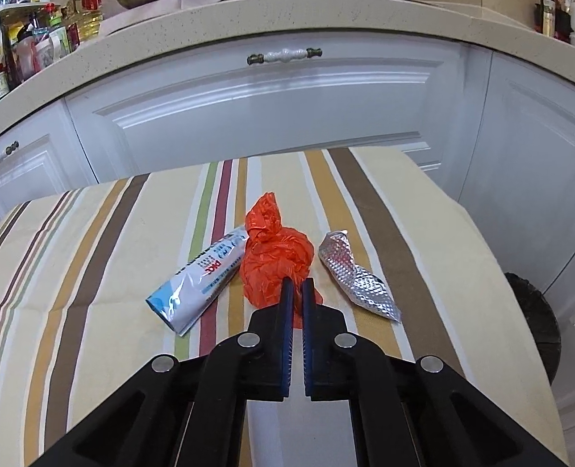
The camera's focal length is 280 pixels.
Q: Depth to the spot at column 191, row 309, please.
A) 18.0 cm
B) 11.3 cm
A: A
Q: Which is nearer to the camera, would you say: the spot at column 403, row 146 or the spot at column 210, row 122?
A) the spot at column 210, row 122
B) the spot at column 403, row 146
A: A
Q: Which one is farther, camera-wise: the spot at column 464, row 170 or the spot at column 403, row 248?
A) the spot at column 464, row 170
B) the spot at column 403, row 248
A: A
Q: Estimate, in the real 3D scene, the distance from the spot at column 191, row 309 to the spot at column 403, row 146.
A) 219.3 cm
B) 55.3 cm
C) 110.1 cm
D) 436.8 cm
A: B
